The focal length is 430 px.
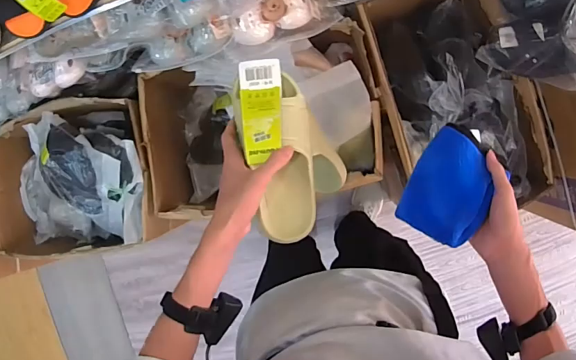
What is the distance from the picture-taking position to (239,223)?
1.662ft

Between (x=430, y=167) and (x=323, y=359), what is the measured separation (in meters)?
0.28

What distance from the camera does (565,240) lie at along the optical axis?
4.996ft

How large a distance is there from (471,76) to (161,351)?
0.95m

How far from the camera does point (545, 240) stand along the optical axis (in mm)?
1525

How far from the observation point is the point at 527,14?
2.257ft

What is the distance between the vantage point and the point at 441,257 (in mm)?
1679

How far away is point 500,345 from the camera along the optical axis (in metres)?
0.46

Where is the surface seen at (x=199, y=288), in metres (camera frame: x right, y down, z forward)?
(-0.103, 0.130, 0.490)

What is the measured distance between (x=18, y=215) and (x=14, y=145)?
0.783 ft

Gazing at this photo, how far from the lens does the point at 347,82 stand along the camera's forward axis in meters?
0.89

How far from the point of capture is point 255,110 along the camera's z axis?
54.9 cm

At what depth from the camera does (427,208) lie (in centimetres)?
52.3

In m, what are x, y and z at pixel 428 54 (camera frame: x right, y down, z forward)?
(0.341, -0.295, 0.954)

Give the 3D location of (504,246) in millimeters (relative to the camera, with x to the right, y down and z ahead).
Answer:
(263, 87, 471)
